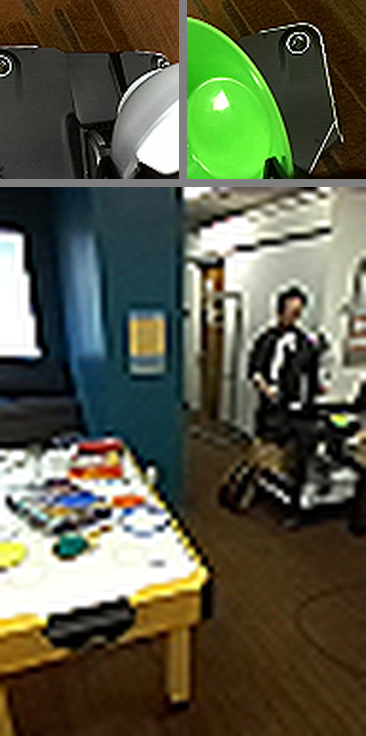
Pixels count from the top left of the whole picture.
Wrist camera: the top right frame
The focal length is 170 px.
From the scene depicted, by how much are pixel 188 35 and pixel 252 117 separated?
8.8 cm

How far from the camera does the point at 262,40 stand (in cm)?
49.7

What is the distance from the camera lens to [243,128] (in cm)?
15.8

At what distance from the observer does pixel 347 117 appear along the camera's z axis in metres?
0.675

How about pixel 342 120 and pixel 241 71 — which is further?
pixel 342 120

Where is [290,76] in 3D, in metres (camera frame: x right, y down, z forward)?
(0.036, -0.032, 0.459)

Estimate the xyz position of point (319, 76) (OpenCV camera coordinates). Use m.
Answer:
(0.104, -0.031, 0.445)

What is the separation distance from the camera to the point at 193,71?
0.521ft

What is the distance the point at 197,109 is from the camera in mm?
168

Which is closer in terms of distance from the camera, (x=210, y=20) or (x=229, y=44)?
(x=229, y=44)

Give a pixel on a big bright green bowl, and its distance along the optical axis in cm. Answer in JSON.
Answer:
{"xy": [188, 109], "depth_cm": 17.0}

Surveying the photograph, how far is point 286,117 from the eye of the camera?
1.451 feet

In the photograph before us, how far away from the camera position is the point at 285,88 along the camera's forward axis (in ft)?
1.505

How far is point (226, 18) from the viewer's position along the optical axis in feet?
2.561

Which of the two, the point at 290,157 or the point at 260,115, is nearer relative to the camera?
the point at 290,157

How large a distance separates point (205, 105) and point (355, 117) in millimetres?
623

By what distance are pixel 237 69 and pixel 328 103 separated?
0.336 m

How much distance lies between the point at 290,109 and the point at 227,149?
0.964 ft
